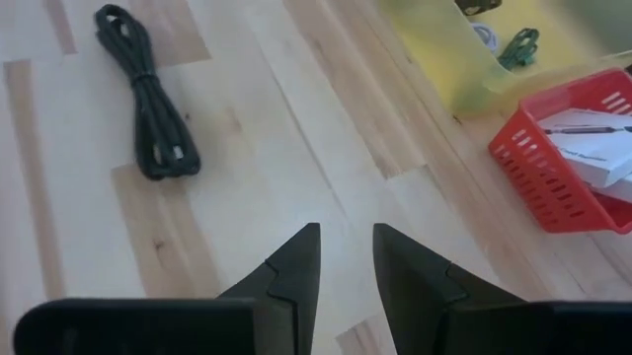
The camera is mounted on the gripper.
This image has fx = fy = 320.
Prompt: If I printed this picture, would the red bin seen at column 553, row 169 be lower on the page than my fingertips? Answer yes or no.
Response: No.

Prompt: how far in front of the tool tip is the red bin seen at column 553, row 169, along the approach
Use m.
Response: 0.128

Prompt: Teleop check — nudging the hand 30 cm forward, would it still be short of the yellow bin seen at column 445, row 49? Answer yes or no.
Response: No.

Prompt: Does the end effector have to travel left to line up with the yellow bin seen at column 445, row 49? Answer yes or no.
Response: No.

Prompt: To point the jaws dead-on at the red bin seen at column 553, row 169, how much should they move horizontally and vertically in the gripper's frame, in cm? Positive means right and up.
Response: [16.5, -2.0]

